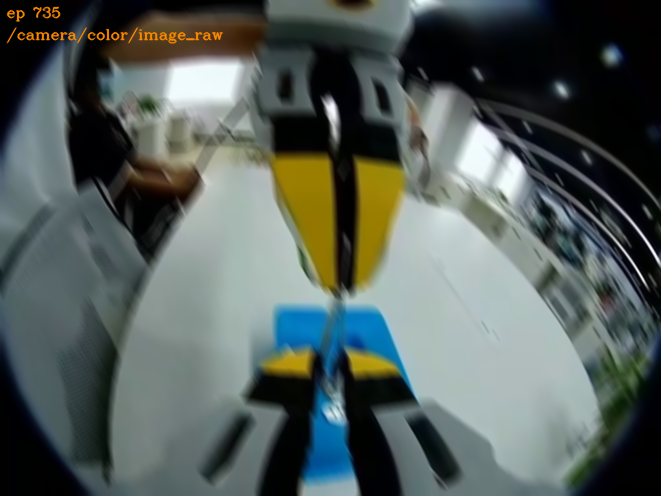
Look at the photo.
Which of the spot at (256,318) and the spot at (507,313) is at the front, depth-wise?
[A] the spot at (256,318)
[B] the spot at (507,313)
[A]
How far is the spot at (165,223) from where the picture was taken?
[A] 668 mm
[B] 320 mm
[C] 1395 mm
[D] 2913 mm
[A]
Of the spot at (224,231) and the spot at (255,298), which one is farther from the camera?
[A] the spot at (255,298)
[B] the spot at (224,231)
[B]
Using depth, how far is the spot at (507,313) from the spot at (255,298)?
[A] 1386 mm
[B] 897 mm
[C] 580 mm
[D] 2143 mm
[C]
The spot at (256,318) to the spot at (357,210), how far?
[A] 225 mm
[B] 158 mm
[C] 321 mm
[A]
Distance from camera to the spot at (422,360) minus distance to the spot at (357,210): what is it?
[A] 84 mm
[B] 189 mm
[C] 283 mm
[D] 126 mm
[B]
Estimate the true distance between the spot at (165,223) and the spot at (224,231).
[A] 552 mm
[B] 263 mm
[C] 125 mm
[A]
